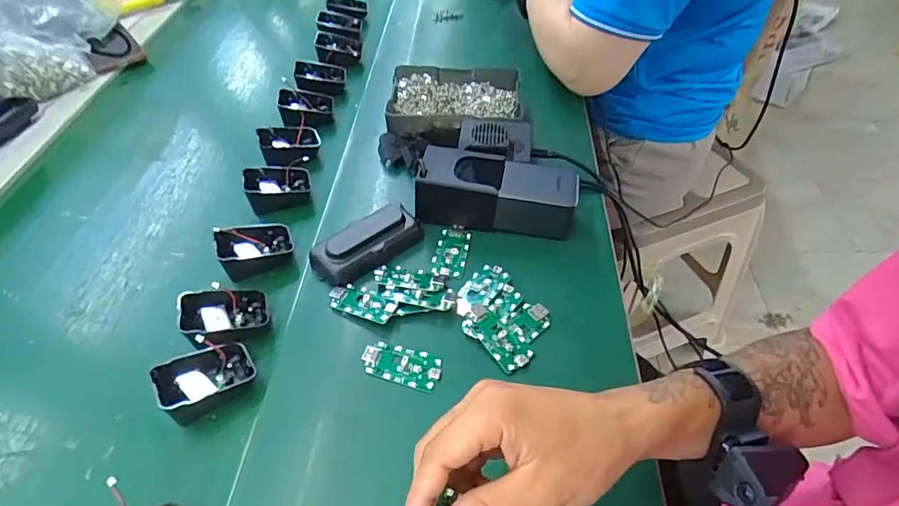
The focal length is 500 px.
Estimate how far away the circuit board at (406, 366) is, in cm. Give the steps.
Edges: (363, 351), (441, 376)
True size: about 6.7 cm
Size in the image = sqrt((441 - 363)^2 + (376 - 351)^2) = 82 px
Depth = focal length * true size / size in the image = 500 * 6.7 / 82 = 40.9 cm
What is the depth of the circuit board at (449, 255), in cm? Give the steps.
Edges: (457, 225), (445, 277)
True size: about 5.2 cm
Size in the image = sqrt((457 - 445)^2 + (277 - 225)^2) = 53 px
Depth = focal length * true size / size in the image = 500 * 5.2 / 53 = 49.1 cm
